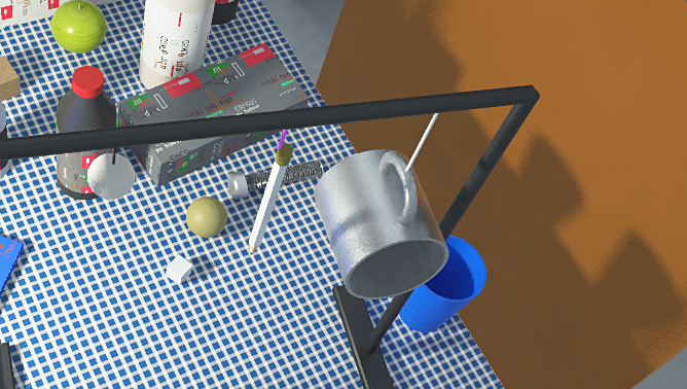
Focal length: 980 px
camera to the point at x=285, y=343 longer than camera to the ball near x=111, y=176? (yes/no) Yes
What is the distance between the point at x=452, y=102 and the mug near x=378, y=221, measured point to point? 129 millimetres
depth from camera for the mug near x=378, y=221 745 millimetres
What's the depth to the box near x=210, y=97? 1131 millimetres
